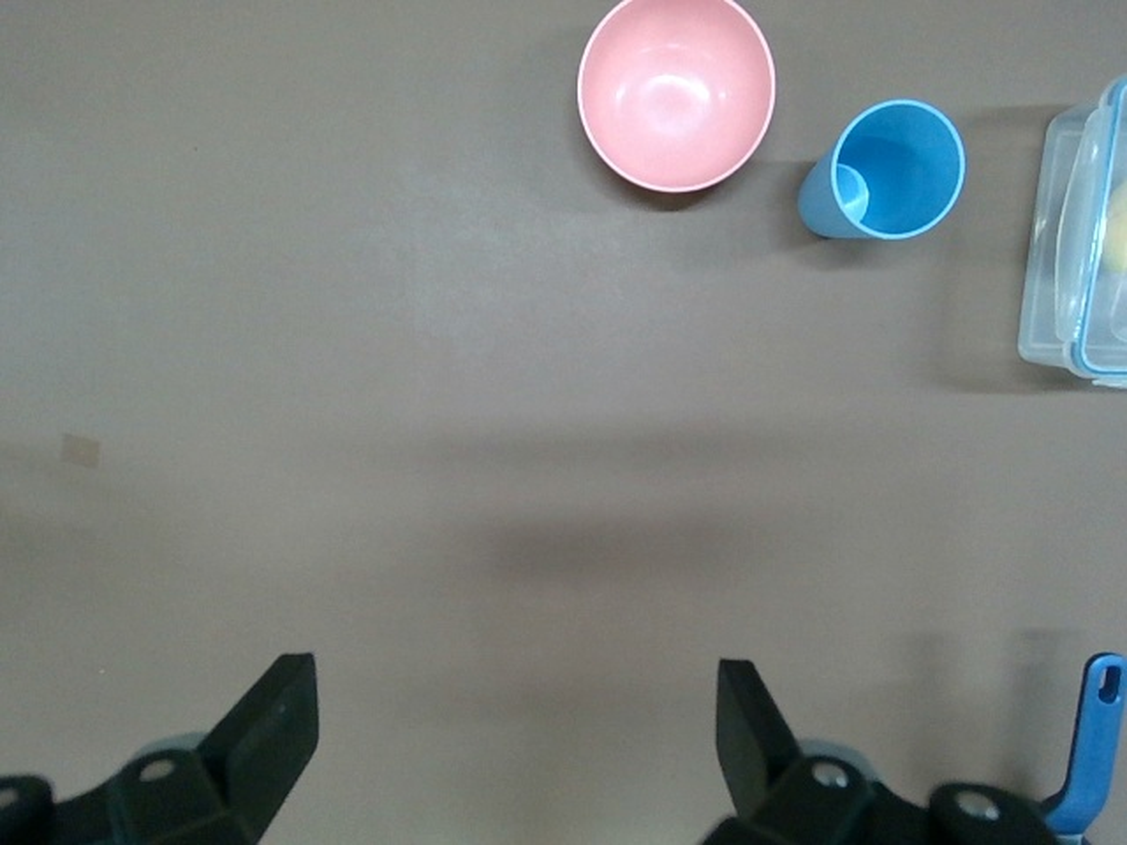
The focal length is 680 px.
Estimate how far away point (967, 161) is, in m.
0.517
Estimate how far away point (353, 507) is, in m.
0.559
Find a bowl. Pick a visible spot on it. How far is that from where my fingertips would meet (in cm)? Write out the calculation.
Where the fingertips would meet: pixel (523, 673), depth ≈ 16.4 cm
Bowl: pixel (675, 71), depth ≈ 49.2 cm
Forward = object depth − fingertip depth = 49.2 − 16.4 = 32.8 cm
Right of the fingertips ≈ 8.9 cm
Down from the fingertips ≈ -31.7 cm
Straight-line distance = √(forward² + right² + down²) = √(32.8² + 8.9² + (-31.7)²) = 46.5 cm
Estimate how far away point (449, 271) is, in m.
0.530
